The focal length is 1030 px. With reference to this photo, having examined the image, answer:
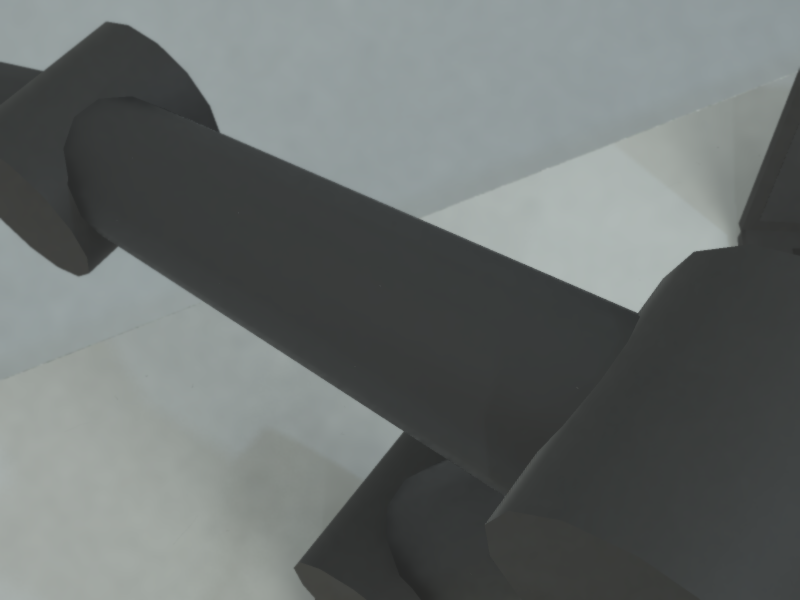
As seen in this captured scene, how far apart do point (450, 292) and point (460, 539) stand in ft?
0.320

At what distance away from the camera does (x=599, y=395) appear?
0.853 feet

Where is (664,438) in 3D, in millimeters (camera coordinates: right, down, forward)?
(61, 32, 236)

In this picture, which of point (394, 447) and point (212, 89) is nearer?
point (394, 447)

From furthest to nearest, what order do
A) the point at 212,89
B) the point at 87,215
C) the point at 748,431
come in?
the point at 212,89 → the point at 87,215 → the point at 748,431

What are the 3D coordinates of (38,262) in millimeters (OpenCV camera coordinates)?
(-531, -55, 1512)

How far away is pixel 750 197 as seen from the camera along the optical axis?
66.8 centimetres

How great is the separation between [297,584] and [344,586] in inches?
5.94

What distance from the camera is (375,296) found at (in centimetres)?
32.3

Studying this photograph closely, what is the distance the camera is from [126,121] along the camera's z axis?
452 millimetres

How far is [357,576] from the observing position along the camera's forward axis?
0.421 meters

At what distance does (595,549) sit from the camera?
23.0 centimetres

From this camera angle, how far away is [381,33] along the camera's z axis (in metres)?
1.768

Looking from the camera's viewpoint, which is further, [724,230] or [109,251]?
[724,230]

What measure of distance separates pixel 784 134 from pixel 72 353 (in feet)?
1.490

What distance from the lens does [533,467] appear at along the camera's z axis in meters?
0.261

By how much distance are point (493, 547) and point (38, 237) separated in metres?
0.328

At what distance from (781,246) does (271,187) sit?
0.421 m

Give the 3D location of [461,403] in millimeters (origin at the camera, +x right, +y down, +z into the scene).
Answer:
(18, 30, 294)

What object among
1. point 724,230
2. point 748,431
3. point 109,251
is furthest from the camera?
point 724,230

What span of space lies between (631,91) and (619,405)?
1.552m

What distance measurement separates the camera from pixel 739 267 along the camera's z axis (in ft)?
0.871

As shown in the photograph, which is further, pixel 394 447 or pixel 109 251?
pixel 109 251
